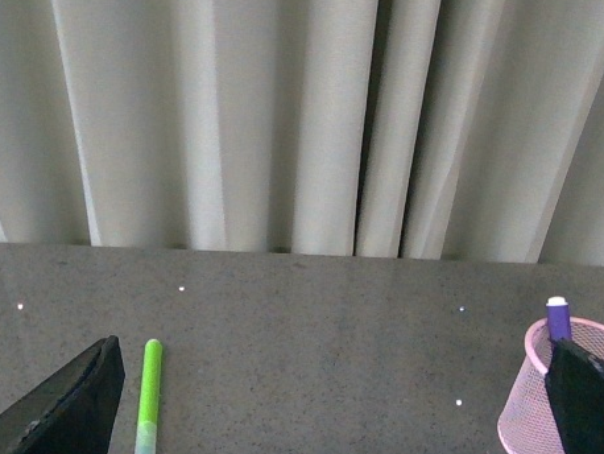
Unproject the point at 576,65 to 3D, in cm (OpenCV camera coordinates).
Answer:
(28.4, -16.7, 56.0)

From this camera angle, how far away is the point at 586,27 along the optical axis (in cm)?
54.2

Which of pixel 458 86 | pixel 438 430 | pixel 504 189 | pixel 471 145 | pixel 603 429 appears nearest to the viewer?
pixel 603 429

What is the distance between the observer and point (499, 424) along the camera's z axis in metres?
0.443

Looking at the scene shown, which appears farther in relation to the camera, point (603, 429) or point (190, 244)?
point (190, 244)

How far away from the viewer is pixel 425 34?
0.526m

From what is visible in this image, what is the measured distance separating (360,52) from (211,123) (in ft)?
0.568

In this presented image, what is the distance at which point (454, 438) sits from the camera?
0.428 meters

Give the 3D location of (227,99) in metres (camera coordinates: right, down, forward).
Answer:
(-0.079, -0.134, 0.560)

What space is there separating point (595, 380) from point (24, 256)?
2.164ft

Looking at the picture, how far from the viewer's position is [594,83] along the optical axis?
562 mm

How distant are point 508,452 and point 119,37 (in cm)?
53.0

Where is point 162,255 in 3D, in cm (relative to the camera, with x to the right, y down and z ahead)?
(-17.3, 3.5, 64.7)

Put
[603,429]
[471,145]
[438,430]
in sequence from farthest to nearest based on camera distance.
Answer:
1. [471,145]
2. [438,430]
3. [603,429]

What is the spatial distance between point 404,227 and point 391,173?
92mm

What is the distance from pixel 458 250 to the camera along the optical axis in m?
0.716

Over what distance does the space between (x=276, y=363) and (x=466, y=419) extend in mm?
174

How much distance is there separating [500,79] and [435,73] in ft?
0.285

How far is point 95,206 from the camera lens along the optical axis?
2.009ft

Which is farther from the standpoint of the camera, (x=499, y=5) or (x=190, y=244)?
(x=190, y=244)

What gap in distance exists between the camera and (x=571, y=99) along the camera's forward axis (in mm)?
574

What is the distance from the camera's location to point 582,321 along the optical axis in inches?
16.35

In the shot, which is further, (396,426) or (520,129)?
(520,129)
